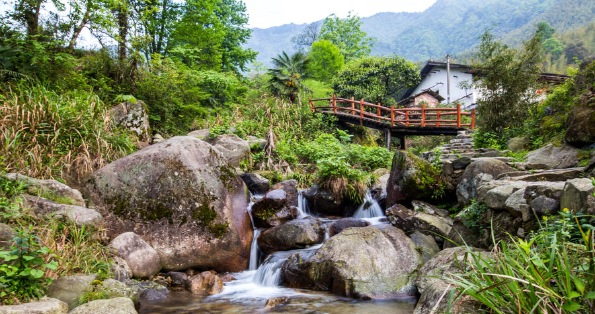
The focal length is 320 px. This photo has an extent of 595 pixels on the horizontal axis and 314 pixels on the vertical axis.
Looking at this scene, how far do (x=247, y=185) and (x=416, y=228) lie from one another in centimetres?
462

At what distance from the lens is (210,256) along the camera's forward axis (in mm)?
6039

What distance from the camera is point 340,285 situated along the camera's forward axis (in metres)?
5.12

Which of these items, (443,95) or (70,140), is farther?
(443,95)

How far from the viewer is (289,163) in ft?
37.7

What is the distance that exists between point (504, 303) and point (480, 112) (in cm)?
944

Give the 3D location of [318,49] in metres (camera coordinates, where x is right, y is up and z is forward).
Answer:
(2.02, 10.10, 30.34)

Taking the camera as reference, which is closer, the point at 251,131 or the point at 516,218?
the point at 516,218

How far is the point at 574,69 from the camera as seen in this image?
25.6 ft

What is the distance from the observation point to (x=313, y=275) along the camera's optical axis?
17.9 ft

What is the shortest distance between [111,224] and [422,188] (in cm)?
615

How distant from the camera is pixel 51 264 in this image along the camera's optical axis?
3805 mm

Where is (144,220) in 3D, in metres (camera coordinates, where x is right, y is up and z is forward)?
(-2.78, -1.16, 5.87)

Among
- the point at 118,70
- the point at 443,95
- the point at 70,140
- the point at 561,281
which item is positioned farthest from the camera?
the point at 443,95

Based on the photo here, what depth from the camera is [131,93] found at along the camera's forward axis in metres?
11.6

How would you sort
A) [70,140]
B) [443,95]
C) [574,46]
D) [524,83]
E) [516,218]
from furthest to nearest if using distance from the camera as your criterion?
[574,46]
[443,95]
[524,83]
[70,140]
[516,218]

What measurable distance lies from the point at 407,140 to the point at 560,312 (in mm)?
23246

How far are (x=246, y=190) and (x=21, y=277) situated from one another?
4167mm

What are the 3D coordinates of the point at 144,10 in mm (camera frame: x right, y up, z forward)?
(-6151, 5859, 12977)

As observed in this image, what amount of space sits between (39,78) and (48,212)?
5628mm

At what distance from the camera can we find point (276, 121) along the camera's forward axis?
44.9ft

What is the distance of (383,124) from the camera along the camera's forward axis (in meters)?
16.9

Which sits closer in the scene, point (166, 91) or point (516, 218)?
point (516, 218)
